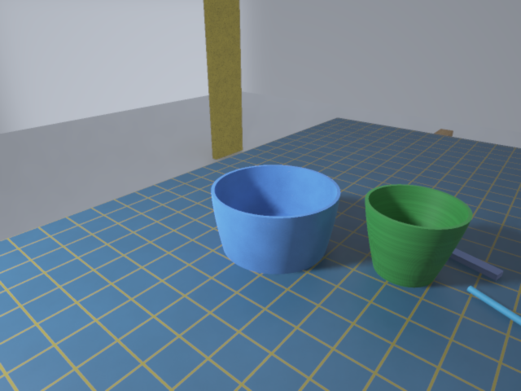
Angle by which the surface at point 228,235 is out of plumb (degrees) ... 8
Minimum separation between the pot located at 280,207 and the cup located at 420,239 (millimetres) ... 23
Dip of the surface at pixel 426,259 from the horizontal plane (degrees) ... 77
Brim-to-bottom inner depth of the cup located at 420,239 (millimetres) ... 67
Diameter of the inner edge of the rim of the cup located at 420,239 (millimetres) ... 81
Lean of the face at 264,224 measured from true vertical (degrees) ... 3
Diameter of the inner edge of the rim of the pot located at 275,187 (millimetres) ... 121
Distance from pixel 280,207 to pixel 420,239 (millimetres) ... 178
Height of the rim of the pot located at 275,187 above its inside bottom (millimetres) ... 57
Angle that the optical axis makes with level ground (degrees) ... 25
